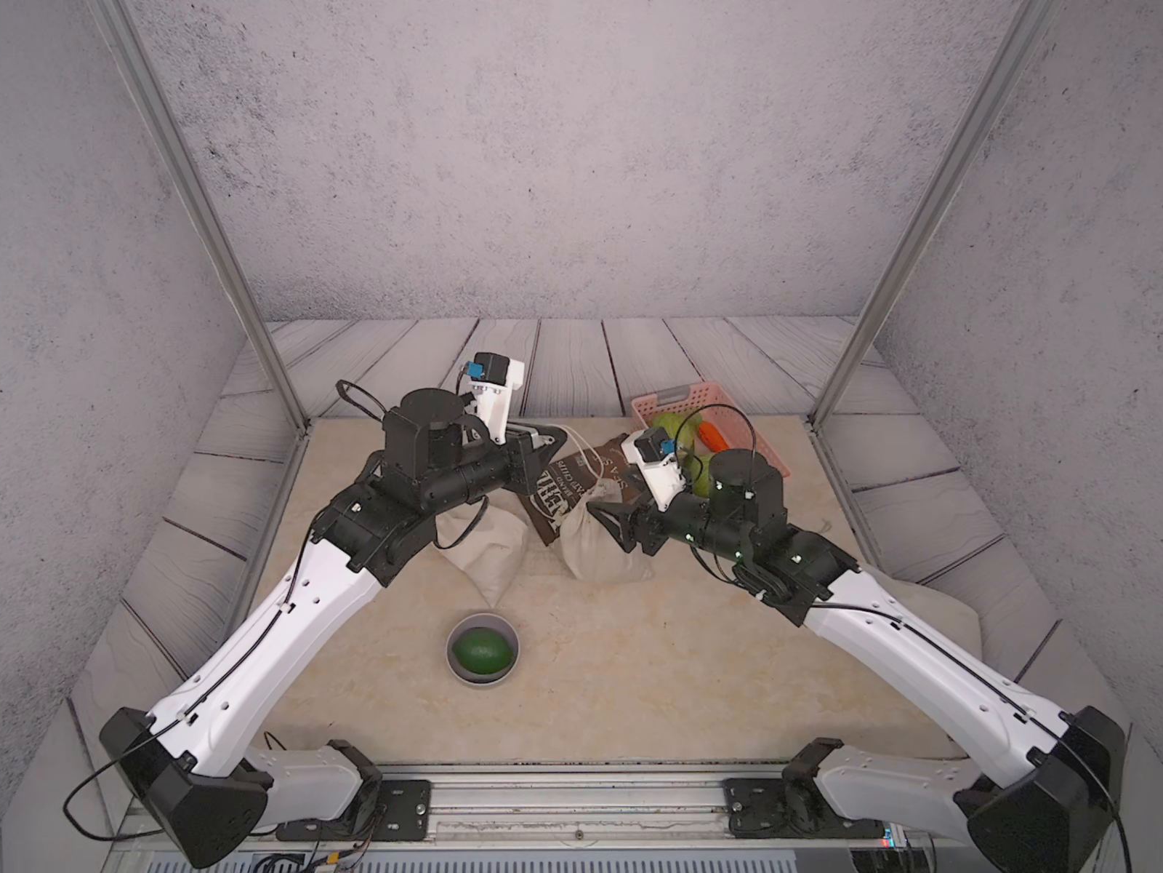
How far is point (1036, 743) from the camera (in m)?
0.401
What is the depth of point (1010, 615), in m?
0.791
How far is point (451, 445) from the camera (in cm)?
49.1
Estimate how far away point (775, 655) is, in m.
0.891
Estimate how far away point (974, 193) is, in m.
0.834
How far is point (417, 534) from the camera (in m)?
0.484
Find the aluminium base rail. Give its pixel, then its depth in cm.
(597, 805), 75.8 cm
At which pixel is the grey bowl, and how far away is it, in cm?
(485, 649), 82.7 cm
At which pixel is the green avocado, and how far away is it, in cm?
(485, 650), 82.7 cm
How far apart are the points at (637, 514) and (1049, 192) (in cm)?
69.4
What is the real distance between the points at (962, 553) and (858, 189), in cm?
61.0
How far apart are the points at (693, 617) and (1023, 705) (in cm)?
52.8
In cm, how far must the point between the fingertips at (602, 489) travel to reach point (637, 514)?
10.2
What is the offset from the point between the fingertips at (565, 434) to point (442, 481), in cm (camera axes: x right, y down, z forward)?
-12.6, 5.0, -11.8
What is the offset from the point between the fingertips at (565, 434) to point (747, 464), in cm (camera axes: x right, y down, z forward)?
17.7, 3.4, -9.2
